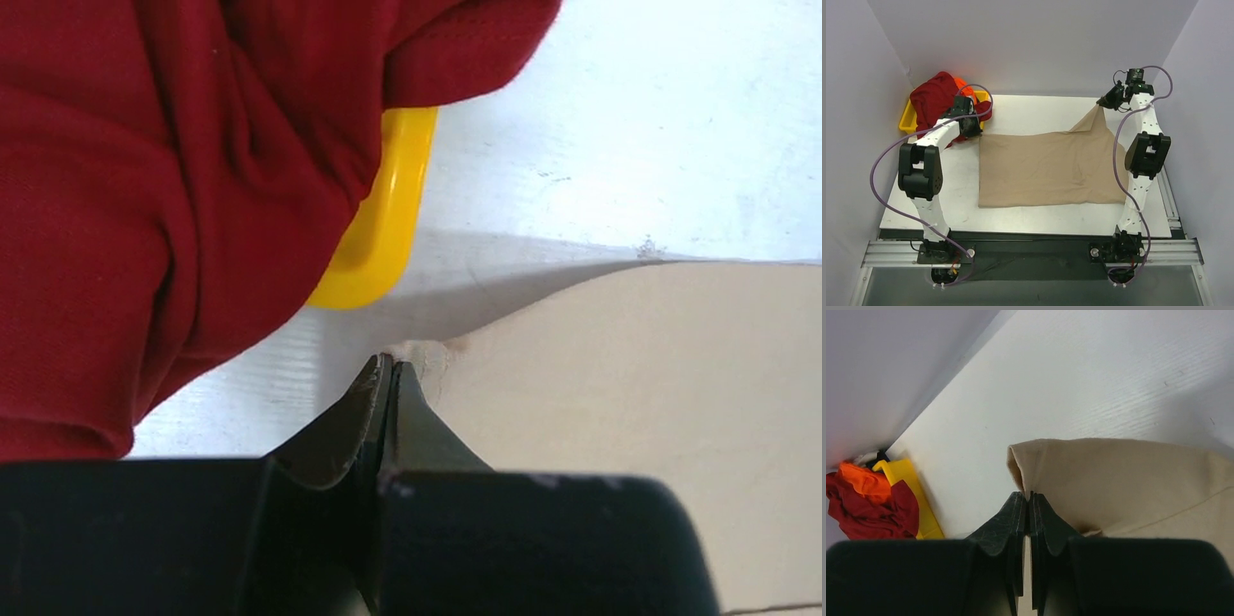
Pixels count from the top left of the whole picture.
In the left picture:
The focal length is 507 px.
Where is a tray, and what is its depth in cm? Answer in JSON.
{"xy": [386, 206], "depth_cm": 13.8}
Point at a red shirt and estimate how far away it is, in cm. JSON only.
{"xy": [154, 193], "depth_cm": 10.8}
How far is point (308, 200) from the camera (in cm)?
12.8
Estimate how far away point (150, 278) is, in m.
0.11
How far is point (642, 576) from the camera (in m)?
0.03
